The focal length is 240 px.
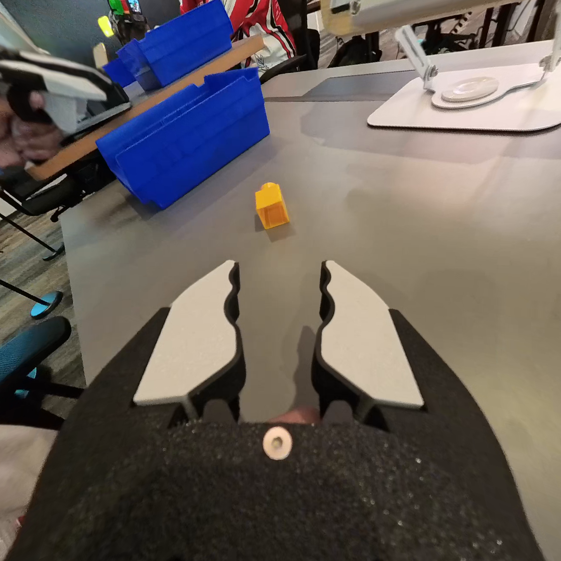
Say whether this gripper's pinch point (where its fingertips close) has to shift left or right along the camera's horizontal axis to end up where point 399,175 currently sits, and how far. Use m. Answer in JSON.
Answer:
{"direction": "right", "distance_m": 0.141}

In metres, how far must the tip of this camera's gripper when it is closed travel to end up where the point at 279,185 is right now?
0.243

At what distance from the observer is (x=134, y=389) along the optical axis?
0.063 m

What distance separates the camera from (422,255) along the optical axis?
0.665 ft

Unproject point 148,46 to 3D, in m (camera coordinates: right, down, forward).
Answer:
(-0.340, -0.601, 0.605)

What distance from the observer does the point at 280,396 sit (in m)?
0.170

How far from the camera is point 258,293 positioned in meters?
0.236

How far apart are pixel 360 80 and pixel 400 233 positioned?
0.468 meters

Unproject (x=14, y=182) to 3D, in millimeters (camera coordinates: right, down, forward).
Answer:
(-1914, -704, 1691)

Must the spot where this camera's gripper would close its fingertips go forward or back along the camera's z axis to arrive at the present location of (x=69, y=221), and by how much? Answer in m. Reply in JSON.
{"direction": "forward", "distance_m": 0.399}

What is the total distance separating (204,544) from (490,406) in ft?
0.536

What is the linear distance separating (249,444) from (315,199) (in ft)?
0.954

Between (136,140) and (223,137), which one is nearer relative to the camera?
(223,137)

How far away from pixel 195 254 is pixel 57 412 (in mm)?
1471

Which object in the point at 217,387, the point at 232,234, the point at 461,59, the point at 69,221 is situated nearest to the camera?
the point at 217,387

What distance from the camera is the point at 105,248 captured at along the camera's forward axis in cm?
40.0

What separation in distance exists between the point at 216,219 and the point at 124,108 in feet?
1.638

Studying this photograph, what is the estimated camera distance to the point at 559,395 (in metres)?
0.126

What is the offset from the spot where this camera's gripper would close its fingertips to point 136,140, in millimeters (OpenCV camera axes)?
(-304, -287, 354)

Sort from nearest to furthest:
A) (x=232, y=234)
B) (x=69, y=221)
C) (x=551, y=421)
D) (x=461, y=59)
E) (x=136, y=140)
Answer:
(x=551, y=421) < (x=232, y=234) < (x=461, y=59) < (x=136, y=140) < (x=69, y=221)

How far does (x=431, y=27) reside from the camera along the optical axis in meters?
1.933

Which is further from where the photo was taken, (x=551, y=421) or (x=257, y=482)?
(x=551, y=421)

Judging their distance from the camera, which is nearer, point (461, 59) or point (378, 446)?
point (378, 446)

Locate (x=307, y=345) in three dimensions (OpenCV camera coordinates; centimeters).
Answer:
(2.2, 5.2, 18.7)

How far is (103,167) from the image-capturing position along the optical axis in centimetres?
75.6

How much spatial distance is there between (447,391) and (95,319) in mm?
358

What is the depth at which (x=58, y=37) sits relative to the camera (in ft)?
7.976
